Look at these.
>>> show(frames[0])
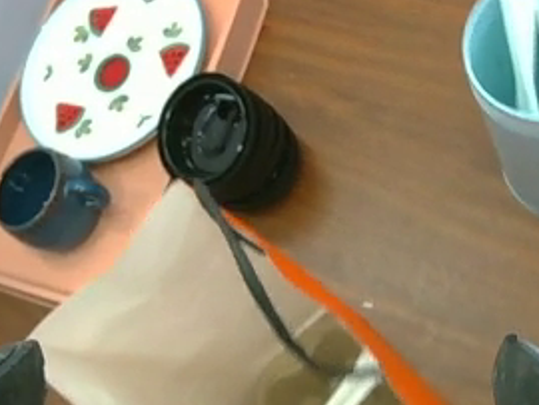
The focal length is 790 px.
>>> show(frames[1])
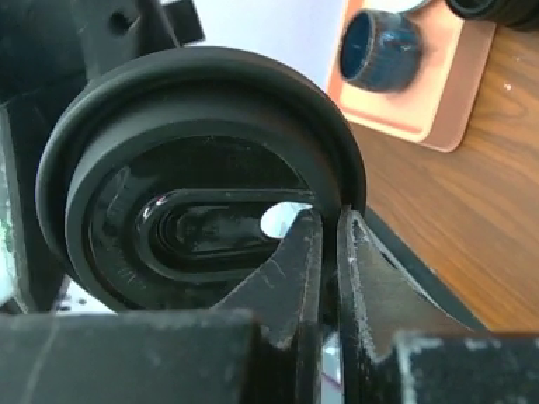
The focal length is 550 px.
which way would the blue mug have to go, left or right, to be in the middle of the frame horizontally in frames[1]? left
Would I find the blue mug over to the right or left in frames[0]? left
